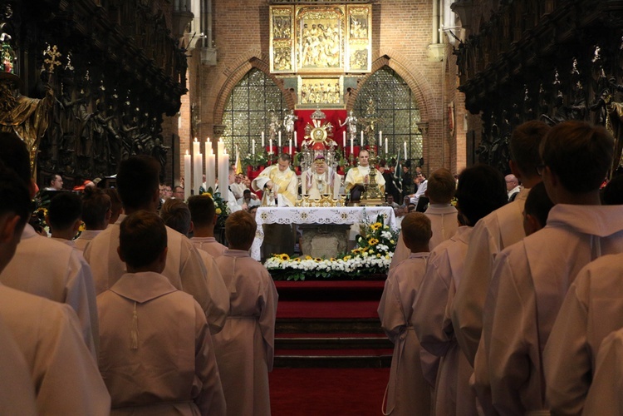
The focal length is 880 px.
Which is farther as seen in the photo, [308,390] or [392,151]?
[392,151]

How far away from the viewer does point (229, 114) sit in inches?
1146

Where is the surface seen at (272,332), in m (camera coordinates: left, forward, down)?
(0.24, 5.44, 0.77)

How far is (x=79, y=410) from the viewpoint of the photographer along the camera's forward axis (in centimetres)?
184

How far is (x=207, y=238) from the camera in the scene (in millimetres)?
5621

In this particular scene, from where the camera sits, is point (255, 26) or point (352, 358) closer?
point (352, 358)

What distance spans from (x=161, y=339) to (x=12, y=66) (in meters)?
8.61

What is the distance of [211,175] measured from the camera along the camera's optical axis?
12.3 meters

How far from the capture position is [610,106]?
34.7 ft

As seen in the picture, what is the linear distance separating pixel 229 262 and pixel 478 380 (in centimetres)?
276

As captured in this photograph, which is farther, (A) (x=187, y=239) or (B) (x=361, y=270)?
(B) (x=361, y=270)

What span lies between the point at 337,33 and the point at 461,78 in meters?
7.24

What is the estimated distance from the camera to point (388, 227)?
41.1ft

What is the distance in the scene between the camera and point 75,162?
536 inches

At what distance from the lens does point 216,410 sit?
11.3 feet

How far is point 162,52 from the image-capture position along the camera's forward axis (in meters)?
20.0

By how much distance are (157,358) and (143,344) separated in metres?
0.08

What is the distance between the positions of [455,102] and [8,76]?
17660mm

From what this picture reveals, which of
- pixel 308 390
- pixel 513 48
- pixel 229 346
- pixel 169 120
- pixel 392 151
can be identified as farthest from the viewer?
pixel 392 151

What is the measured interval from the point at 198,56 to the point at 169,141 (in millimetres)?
4756

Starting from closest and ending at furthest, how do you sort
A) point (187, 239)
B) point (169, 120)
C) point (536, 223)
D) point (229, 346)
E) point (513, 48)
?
point (536, 223) → point (187, 239) → point (229, 346) → point (513, 48) → point (169, 120)

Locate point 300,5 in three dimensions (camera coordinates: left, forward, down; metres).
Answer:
(0.35, 27.75, -6.38)

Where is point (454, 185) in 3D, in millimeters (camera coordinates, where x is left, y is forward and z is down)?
(-966, 5930, -154)
